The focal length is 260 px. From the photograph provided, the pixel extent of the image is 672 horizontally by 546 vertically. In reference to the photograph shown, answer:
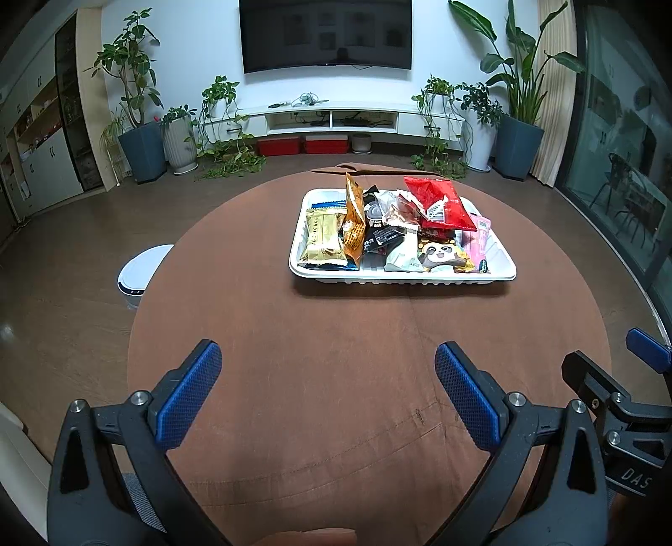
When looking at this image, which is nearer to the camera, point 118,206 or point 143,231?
point 143,231

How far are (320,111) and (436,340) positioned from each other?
2.006m

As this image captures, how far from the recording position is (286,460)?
0.587 ft

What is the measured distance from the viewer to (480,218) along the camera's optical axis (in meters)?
0.324

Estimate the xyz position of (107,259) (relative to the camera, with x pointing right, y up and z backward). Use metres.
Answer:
(-1.359, 0.064, -1.182)

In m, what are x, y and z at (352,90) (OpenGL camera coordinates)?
(0.197, 1.446, -1.731)

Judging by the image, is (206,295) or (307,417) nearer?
(307,417)

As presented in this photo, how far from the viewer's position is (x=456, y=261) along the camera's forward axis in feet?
0.952

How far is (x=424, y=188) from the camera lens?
32.8 centimetres

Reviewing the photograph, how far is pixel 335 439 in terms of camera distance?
0.635 ft

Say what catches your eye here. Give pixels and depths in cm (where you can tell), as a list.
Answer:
- round brown table [336,378]: 23.8 cm
- white tray [403,279]: 28.2 cm
- white round bin [140,270]: 62.9 cm
- low white cabinet [332,119]: 172.4 cm
- TV [325,34]

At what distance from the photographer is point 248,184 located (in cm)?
163.9

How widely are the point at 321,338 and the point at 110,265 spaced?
1.542 metres

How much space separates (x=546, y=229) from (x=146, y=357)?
2.011 meters

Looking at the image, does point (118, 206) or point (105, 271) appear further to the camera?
point (118, 206)

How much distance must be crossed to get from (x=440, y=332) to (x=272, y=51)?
2.214 metres

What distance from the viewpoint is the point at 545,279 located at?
0.314 meters

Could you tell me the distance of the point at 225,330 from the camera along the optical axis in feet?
0.929
